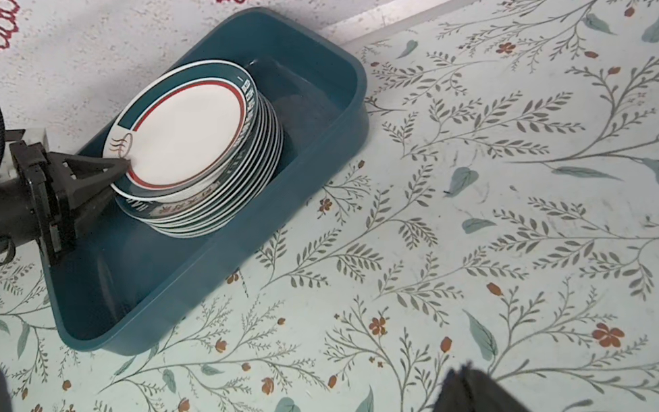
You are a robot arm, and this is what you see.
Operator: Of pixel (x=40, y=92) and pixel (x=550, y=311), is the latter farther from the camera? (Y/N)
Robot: N
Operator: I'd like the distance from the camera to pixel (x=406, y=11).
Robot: 0.545 m
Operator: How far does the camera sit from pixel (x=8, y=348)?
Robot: 0.476 m
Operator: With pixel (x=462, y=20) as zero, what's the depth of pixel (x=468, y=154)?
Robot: -0.077 m
